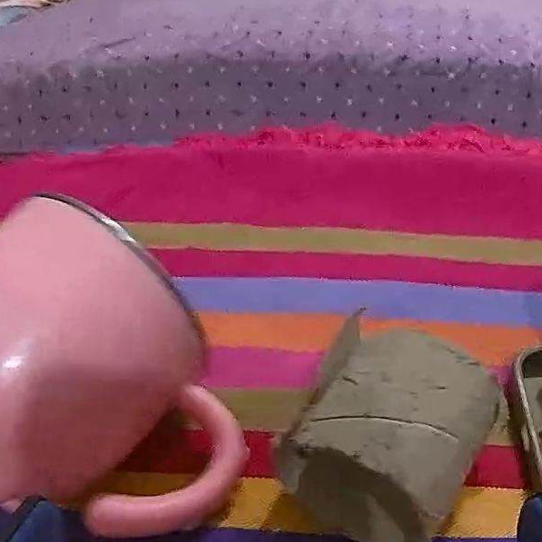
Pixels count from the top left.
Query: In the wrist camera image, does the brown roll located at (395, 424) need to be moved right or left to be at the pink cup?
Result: left
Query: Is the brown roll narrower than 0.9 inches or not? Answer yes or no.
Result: No.
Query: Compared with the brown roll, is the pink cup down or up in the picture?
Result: up
